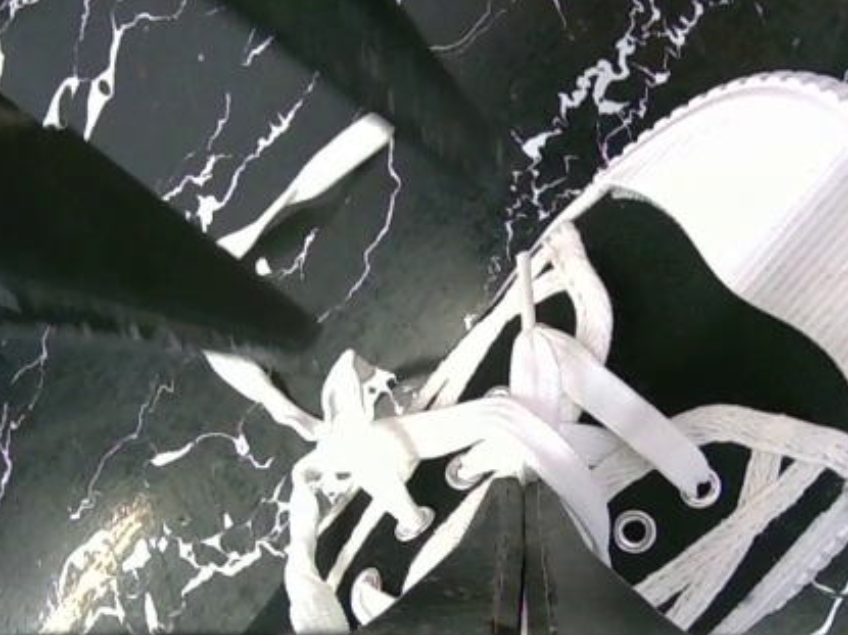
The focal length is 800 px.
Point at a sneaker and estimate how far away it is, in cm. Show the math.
Location: (718, 356)
Endpoints: (520, 262), (775, 606)
Size in the image = √((775 - 520)² + (606 - 262)²) = 428 px
Real size ≈ 9.2 cm
Depth = focal length · real size / size in the image = 800 · 9.2 / 428 = 17.2 cm
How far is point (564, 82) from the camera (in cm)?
21.9
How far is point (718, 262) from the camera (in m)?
0.167
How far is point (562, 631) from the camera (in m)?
0.078
